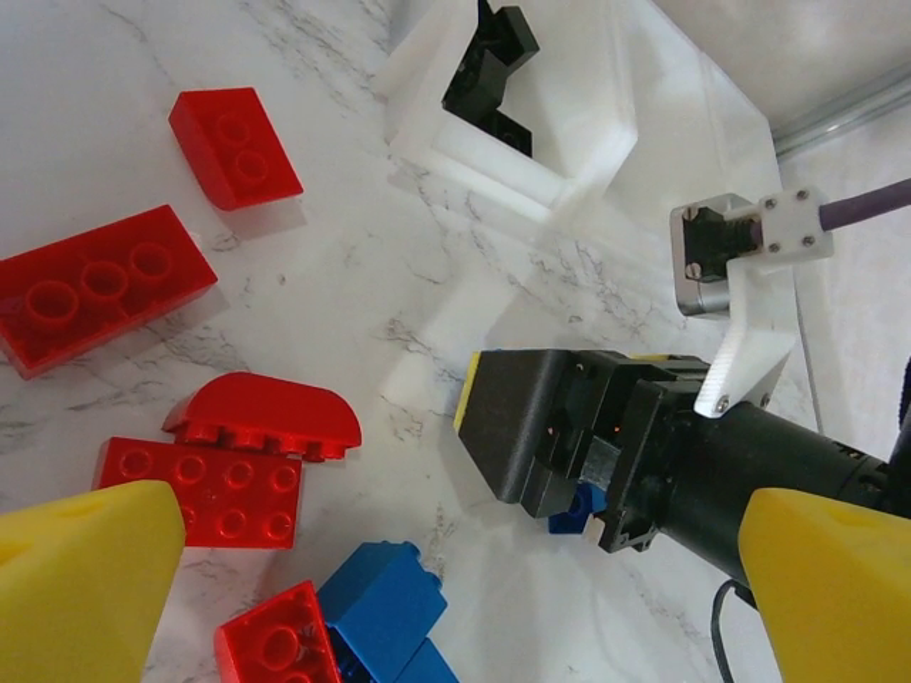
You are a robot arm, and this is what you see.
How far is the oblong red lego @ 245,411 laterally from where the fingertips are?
Around 72 mm left.

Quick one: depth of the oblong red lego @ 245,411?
Somewhere near 185 mm.

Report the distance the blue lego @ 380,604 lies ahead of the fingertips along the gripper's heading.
About 57 mm along the axis.

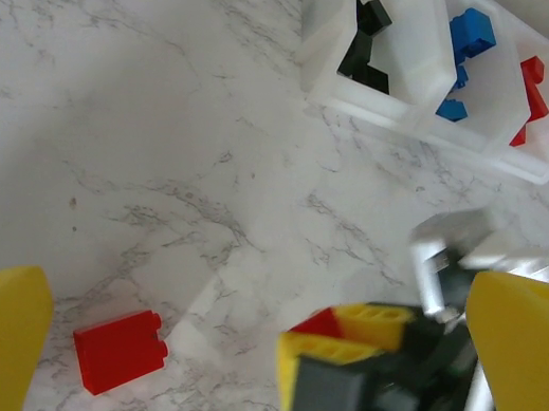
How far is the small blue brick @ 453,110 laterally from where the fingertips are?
Around 211 mm right.

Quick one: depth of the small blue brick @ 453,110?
Somewhere near 450 mm.

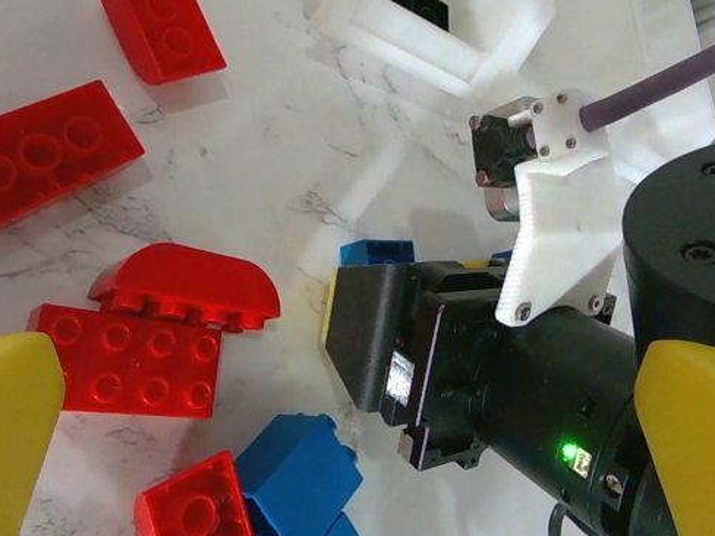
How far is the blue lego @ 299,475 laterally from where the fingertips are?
Around 17 mm left.

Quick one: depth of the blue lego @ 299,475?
Somewhere near 205 mm.

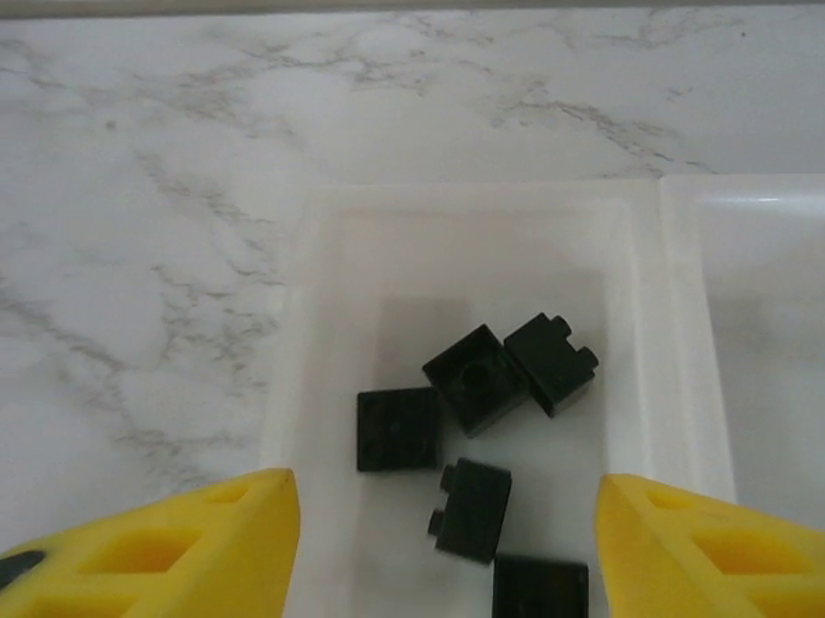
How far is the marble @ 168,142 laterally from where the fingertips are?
Around 165 mm left.

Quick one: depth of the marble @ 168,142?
Somewhere near 319 mm.

